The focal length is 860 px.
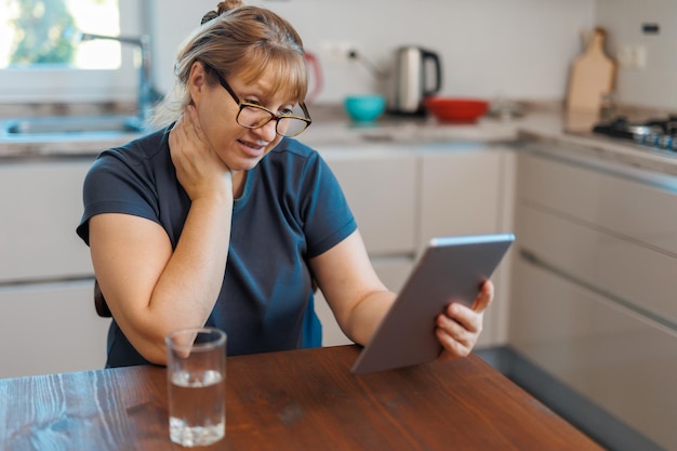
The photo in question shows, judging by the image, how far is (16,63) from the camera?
2955 millimetres

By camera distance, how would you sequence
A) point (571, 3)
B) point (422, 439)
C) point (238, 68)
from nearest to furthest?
point (422, 439), point (238, 68), point (571, 3)

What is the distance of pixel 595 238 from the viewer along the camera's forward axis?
2.48m

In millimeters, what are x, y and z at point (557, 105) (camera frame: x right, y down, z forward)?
(891, -488, 3498)

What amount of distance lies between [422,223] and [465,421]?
179 cm

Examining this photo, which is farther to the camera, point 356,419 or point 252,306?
point 252,306

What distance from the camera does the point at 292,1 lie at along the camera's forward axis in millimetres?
3090

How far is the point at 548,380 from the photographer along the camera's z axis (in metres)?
2.84

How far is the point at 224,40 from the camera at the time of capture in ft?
4.46

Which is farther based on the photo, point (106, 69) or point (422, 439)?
point (106, 69)

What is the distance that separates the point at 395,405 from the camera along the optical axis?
106cm

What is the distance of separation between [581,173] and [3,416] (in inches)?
75.3

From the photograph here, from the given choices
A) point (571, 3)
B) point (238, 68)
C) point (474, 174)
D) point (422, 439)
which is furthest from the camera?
point (571, 3)

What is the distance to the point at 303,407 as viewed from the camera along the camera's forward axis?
105 centimetres

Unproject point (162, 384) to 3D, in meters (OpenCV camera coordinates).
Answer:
(-0.23, 0.21, 1.12)

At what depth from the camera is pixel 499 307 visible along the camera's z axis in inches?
116

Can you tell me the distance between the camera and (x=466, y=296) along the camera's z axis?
3.70ft

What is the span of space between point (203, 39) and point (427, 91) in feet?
6.34

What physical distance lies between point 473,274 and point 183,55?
655 millimetres

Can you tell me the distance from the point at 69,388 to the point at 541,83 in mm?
2760

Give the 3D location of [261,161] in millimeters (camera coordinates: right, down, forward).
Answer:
(-135, -112, 1507)

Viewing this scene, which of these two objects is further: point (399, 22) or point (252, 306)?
point (399, 22)

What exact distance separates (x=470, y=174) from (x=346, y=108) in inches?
21.7
